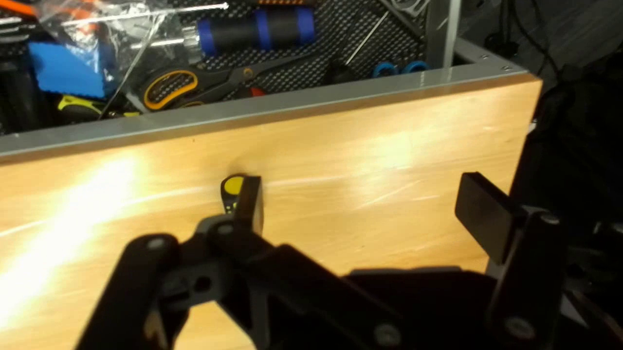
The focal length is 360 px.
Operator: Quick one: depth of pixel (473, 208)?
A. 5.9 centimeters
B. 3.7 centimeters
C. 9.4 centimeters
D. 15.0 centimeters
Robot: D.
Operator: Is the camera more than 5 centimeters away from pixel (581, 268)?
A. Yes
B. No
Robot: A.
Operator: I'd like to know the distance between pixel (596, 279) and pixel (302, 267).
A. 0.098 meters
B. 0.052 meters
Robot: A.
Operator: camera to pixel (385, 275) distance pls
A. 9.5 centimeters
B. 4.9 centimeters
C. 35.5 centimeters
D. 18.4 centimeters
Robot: A.
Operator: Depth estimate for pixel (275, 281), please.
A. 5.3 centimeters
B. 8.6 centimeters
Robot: B.
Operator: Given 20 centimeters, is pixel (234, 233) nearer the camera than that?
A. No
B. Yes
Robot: B.
